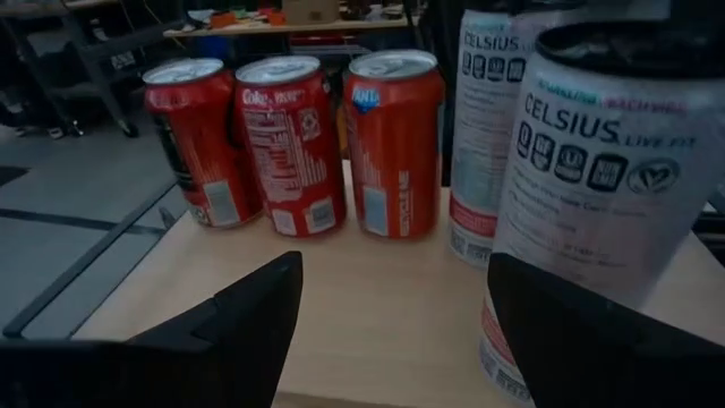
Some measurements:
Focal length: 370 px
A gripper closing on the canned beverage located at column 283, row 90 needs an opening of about 0.056 m.
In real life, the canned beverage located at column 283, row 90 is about 0.125 m long.
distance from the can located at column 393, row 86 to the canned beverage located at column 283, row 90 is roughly 0.065 m
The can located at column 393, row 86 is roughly 0.056 m across.
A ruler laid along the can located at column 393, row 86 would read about 0.126 m.
